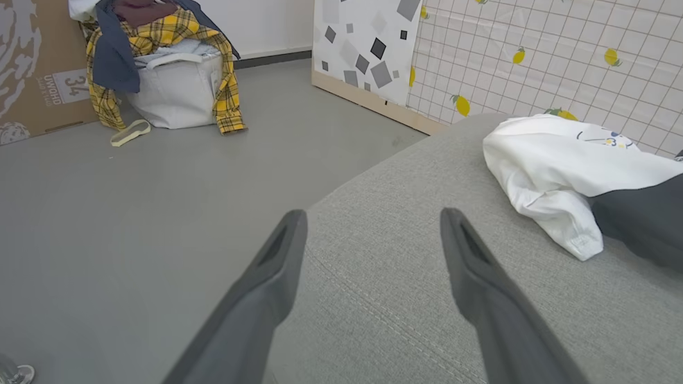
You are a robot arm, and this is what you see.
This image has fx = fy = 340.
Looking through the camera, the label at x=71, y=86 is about 116.6 cm away.
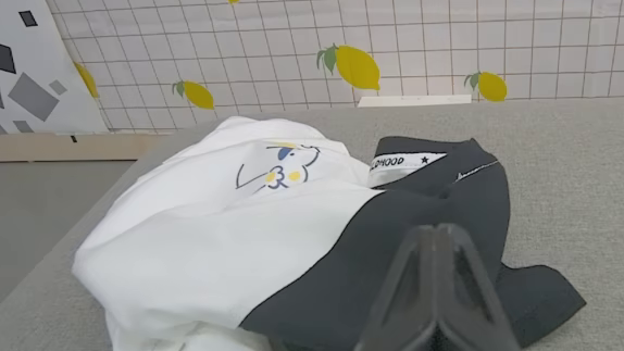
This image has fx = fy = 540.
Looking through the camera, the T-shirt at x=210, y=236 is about 27.1 cm away.
